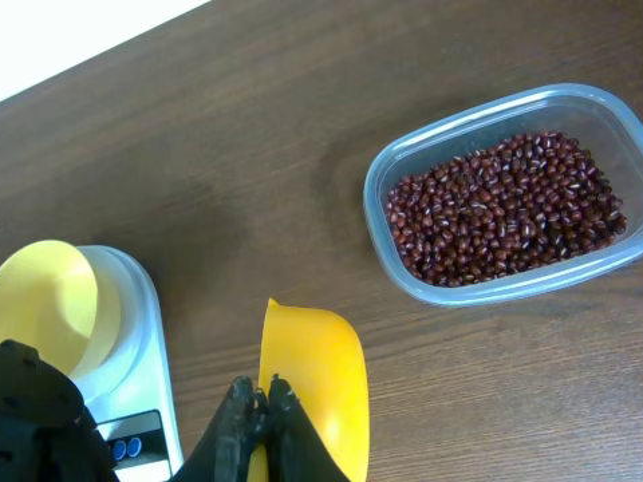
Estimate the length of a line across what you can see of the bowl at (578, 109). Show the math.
Real span ≈ 12.3 cm
Opposite edges: (487, 103), (550, 290)
Span in the image = √((550 - 487)² + (290 - 103)²) = 197 px
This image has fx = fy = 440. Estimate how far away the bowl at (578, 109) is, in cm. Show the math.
Distance from the camera = focal length × real span / span in the image = 440 × 12.3 / 197 = 27.5 cm
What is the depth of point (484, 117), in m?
0.283
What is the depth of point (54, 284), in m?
0.386
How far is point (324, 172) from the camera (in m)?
0.385
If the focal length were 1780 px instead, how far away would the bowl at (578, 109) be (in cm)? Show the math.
Distance from the camera = focal length × real span / span in the image = 1780 × 12.3 / 197 = 111.1 cm
